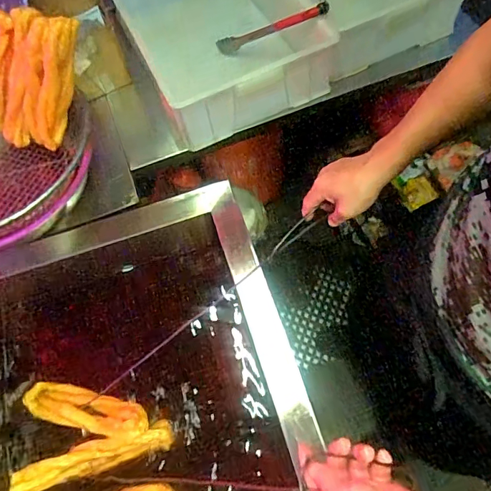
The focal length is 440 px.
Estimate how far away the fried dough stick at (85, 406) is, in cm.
73.2
